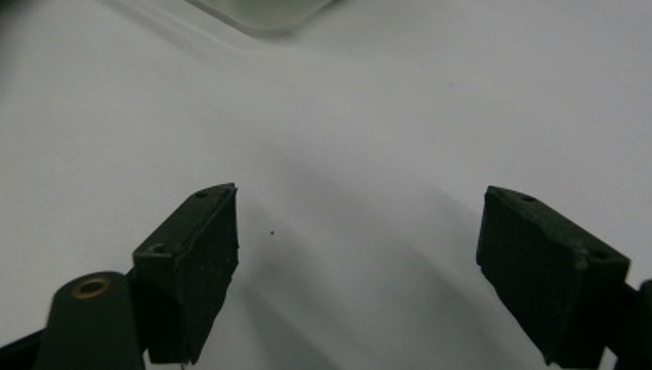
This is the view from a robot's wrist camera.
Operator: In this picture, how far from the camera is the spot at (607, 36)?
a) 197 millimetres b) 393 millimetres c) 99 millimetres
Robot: a
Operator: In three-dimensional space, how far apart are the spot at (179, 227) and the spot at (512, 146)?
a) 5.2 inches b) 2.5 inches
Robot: a
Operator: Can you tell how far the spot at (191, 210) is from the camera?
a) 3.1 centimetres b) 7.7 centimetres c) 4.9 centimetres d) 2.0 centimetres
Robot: b
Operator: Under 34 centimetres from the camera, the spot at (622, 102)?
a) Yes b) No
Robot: a
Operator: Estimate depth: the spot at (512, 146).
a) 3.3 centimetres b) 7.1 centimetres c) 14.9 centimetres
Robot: c
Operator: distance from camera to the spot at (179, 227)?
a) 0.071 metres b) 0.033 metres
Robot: a
